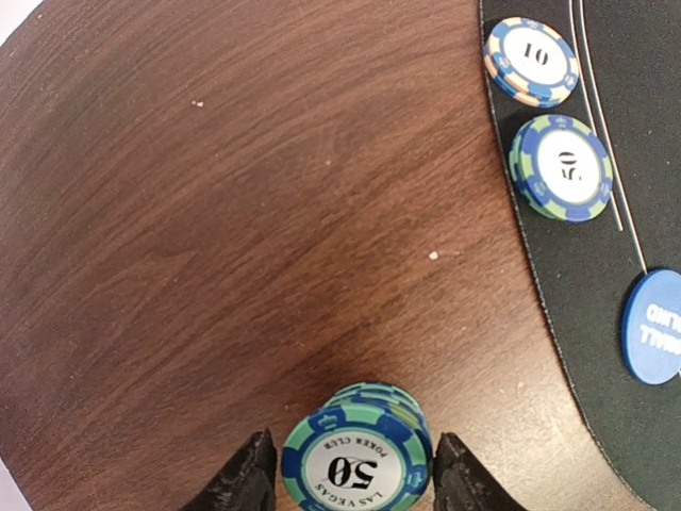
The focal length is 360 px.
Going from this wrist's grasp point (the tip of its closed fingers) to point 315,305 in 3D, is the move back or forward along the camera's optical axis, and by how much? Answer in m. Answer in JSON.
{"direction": "forward", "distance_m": 0.029}

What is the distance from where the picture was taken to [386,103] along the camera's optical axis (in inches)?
4.88

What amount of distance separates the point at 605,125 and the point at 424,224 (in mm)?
94

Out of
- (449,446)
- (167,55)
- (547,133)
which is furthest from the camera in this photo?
(167,55)

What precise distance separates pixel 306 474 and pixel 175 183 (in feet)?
0.371

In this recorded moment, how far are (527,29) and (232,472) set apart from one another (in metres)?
0.181

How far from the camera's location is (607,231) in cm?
11.5

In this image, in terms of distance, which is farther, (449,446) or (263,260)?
(263,260)

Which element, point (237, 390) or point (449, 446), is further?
point (237, 390)

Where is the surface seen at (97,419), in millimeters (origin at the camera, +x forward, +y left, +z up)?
(125, 115, -70)

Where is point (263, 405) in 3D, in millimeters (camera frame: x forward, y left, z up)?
(121, 32, -51)

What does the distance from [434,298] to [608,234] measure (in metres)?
0.076

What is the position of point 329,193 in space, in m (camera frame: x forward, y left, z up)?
(0.124, 0.007, 0.026)

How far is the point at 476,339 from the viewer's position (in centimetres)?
11.9

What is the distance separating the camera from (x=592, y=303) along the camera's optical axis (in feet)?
0.376

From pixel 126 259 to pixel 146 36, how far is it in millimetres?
110

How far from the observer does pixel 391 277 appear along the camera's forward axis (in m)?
0.121

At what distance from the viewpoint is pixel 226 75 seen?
128mm

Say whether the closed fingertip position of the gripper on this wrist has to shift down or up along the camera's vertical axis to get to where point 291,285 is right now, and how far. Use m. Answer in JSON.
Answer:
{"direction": "up", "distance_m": 0.046}

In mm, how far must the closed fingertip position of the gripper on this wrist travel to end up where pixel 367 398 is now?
16

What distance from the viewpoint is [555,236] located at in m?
0.116

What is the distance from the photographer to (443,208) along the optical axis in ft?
0.398

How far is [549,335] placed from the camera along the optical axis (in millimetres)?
117

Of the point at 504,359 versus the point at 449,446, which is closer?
the point at 449,446

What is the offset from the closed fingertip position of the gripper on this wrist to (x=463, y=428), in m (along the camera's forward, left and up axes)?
(0.024, -0.040, -0.006)

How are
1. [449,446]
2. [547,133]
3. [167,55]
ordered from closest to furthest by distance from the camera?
[449,446] → [547,133] → [167,55]

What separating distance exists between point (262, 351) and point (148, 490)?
92mm
